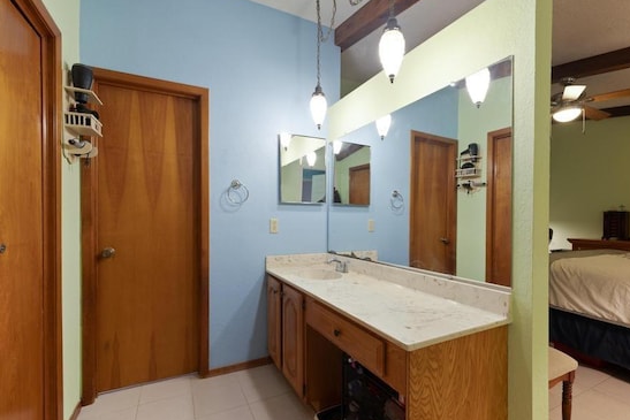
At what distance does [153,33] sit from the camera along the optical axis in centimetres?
215

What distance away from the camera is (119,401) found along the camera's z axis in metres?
1.97

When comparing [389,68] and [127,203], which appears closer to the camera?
[389,68]

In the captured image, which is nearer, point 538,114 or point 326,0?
point 538,114

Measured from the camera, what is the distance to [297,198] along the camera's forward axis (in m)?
2.54

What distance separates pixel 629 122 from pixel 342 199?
4.93 meters

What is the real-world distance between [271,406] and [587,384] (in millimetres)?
2268

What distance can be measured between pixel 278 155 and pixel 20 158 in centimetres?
150

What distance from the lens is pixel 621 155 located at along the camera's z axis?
4.28 meters

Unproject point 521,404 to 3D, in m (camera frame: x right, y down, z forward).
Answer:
(0.84, 0.79, 1.15)

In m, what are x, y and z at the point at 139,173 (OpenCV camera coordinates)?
(-1.20, -0.25, 2.16)

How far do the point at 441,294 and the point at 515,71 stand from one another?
1.07 metres

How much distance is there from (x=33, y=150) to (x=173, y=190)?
837 millimetres

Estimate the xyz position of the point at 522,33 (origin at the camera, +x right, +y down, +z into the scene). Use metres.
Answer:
(0.84, -0.71, 1.18)

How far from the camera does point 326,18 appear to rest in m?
2.56

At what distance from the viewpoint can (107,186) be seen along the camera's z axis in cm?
209

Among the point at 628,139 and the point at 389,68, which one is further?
the point at 628,139

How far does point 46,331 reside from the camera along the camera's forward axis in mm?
1534

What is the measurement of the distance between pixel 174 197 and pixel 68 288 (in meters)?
0.81

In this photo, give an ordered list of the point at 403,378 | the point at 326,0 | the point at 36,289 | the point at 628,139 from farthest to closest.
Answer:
the point at 628,139 > the point at 326,0 > the point at 36,289 > the point at 403,378

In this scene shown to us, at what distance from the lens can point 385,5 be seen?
7.18ft

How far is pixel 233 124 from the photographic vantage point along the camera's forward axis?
2347 mm

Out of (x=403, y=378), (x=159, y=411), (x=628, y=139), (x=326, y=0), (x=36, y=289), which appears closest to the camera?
(x=403, y=378)
